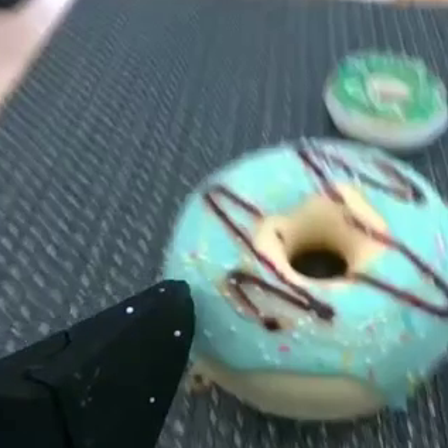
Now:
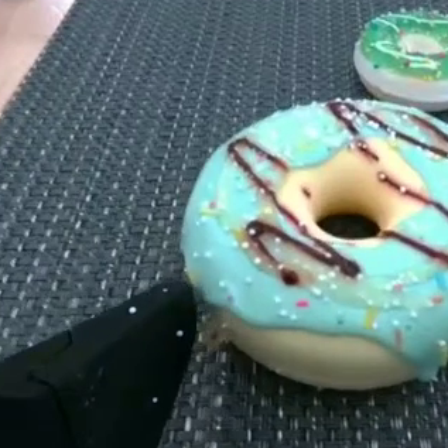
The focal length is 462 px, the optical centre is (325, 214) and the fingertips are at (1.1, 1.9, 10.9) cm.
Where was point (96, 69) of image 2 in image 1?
[74, 93]
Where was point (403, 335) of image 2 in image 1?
[375, 371]
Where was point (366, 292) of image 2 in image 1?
[341, 334]
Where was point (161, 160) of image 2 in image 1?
[136, 189]
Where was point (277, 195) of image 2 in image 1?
[254, 243]
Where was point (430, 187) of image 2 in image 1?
[393, 229]
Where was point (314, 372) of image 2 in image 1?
[295, 408]
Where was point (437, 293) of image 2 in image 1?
[404, 331]
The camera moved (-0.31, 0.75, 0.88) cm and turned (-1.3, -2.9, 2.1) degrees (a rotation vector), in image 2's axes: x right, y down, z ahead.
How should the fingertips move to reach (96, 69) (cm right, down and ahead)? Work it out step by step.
In image 1: (74, 93)
Lens distortion: small
With the camera's turn undone = (74, 93) rotated by (1.3, 2.9, -2.1) degrees = (98, 94)
Shift in y = 94 - 69 = 25 px
Pixels from centre = 94 - 214 = -120 px
Depth = (focal length * move down - pixels from centre * move ahead) / shift = (462 * 0.75 - (-120) * 0.88) / 25 = (346.5 - (-105.6)) / 25 = 452.1 / 25 = 18.1 cm
Right of the camera = (x - centre x) * depth / focal length = (96 - 325) * 18.1 / 462 = -9.0 cm
Down from the camera = (y - centre y) * depth / focal length = (69 - 214) * 18.1 / 462 = -5.7 cm
From the fingertips = (right, down, depth) - fingertips = (-9.0, -5.7, 18.1) - (1.1, 1.9, 10.9) = (-10.1, -7.6, 7.2) cm
Would the fingertips close on that exact spot? no
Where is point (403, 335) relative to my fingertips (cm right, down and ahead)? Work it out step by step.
In image 1: (375, 371)
Lens distortion: small
With the camera's turn undone = (375, 371) rotated by (1.3, 2.9, -2.1) degrees = (404, 358)
Shift in y = 358 - 335 = 23 px
Pixels from centre = 358 - 214 = 144 px
Depth = (focal length * move down - pixels from centre * move ahead) / shift = (462 * 0.75 - 144 * 0.88) / 23 = (346.5 - 126.72) / 23 = 219.78 / 23 = 9.6 cm
Right of the camera = (x - centre x) * depth / focal length = (403 - 325) * 9.6 / 462 = 1.6 cm
Down from the camera = (y - centre y) * depth / focal length = (335 - 214) * 9.6 / 462 = 2.5 cm
From the fingertips = (right, down, depth) - fingertips = (1.6, 2.5, 9.6) - (1.1, 1.9, 10.9) = (0.5, 0.6, -1.3) cm
Would the fingertips close on that exact spot? yes
